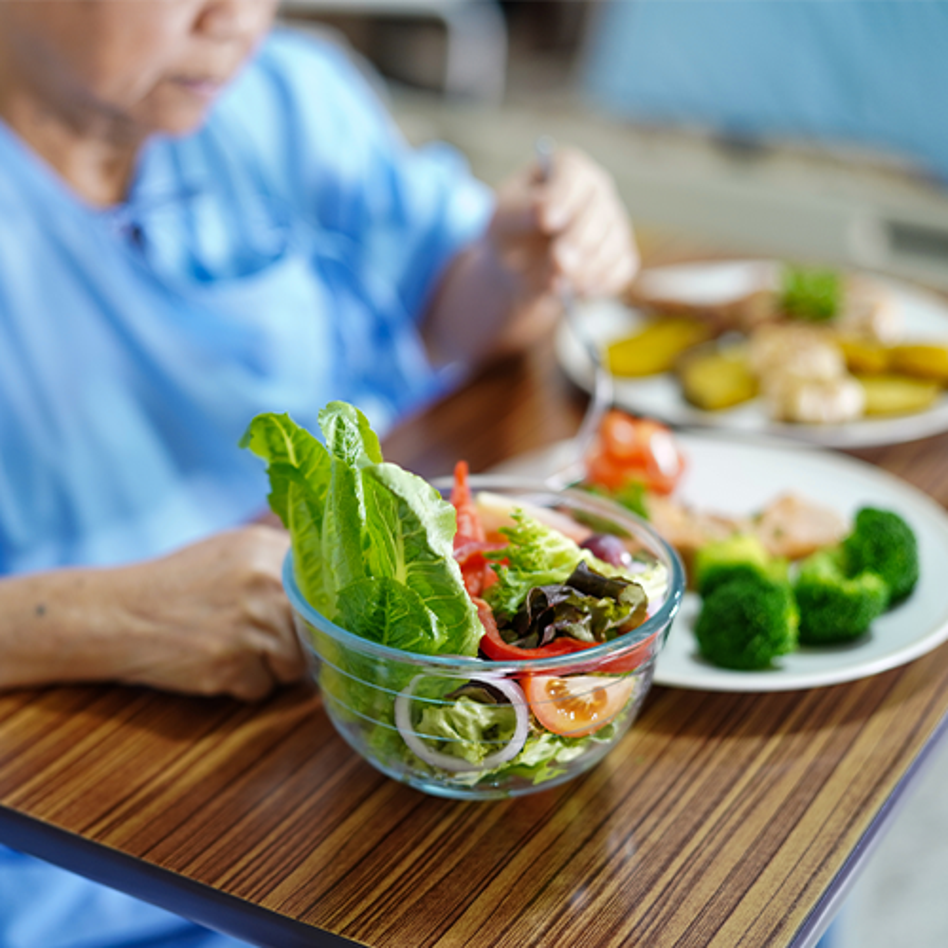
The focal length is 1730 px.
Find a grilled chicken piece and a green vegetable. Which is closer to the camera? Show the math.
Grilled chicken piece: at (770, 526), depth: about 82.5 cm
Green vegetable: at (366, 533), depth: about 61.1 cm
Comparison: 61.1 < 82.5
Answer: green vegetable
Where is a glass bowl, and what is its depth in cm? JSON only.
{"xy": [492, 696], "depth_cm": 61.5}
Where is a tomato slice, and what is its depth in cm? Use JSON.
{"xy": [577, 702], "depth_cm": 62.6}
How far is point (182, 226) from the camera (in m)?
1.026
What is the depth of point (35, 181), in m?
0.934
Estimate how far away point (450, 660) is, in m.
0.605
